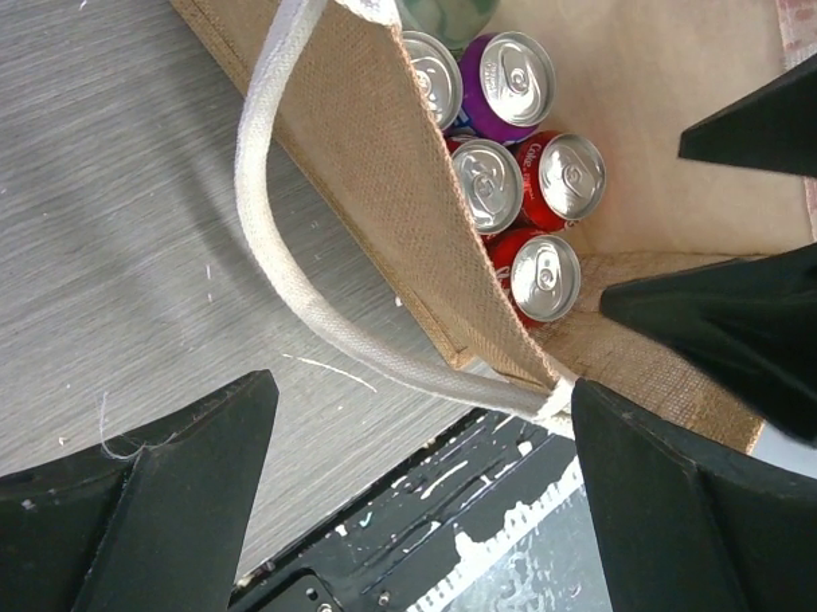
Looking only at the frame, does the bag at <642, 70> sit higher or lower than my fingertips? Higher
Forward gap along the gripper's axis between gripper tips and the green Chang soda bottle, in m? 0.228 m
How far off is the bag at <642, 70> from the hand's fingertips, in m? 0.259 m
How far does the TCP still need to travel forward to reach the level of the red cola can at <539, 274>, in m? 0.147 m
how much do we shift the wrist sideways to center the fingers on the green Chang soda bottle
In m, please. Right 0.019 m
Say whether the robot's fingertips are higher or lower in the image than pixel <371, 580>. Higher
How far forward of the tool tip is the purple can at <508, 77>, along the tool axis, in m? 0.219 m
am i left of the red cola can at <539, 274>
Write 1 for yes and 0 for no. 1
